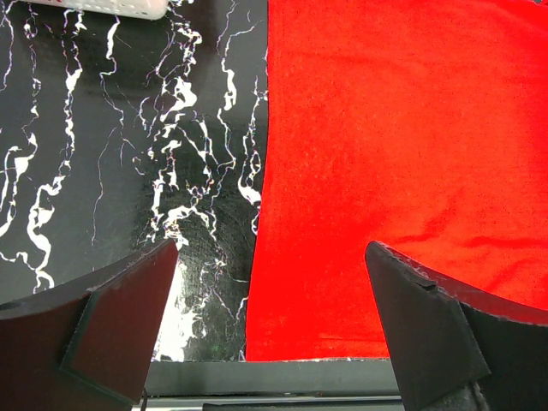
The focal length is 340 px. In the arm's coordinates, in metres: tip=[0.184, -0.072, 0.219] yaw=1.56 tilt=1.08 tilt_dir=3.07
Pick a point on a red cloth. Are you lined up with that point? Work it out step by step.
Red cloth: at (408, 139)
Where the gripper would land, going straight down: (251, 267)
Gap right in the picture ≈ 0.186 m
Gap up in the picture ≈ 0.156 m
Picture right, in the arm's axes = (cos(yaw), sin(yaw)) = (cos(1.56), sin(1.56)) = (0.011, 1.000)
Picture up, in the arm's axes = (-sin(yaw), cos(yaw)) = (-1.000, 0.011)
Move = gap right × picture right + gap up × picture up = 0.186 × (0.011, 1.000) + 0.156 × (-1.000, 0.011) = (-0.154, 0.188) m
Target = tip + move = (0.184, -0.072) + (-0.154, 0.188) = (0.030, 0.116) m
Length of the move = √((-0.154)² + 0.188²) = 0.243 m
Lined up (within 0.02 m)? 0.243 ≥ 0.02, so no
